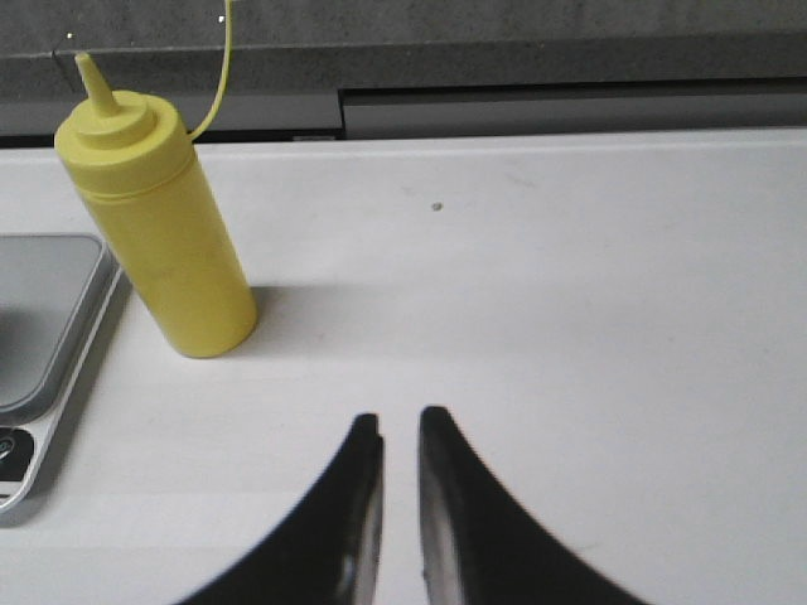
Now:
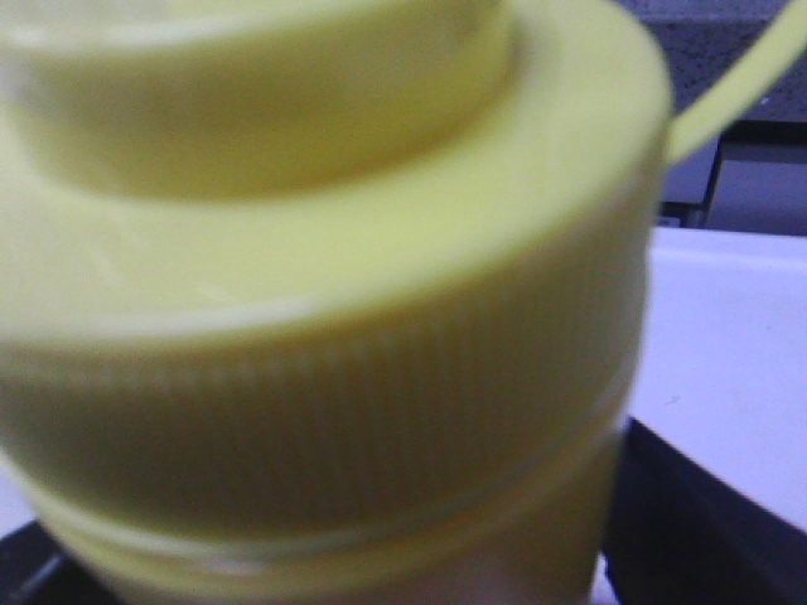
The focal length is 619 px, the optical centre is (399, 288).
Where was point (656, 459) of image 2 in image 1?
on the gripper
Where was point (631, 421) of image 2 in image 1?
on the gripper
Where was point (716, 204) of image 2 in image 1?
[349, 127]
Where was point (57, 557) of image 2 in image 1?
on the gripper
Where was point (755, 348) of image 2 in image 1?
[355, 191]
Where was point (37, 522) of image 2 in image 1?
on the gripper
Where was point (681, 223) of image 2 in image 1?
[338, 136]
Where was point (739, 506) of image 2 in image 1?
on the gripper
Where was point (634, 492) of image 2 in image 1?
on the gripper
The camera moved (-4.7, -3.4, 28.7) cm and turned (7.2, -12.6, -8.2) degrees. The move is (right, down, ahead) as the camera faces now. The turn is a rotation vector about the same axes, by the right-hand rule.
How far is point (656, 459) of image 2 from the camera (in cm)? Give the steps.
Same point in image 1: it moves with the camera, so can't triangulate
Estimated depth ~ 9.6 cm
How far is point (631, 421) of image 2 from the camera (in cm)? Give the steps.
Same point in image 1: it moves with the camera, so can't triangulate
Estimated depth ~ 11.4 cm
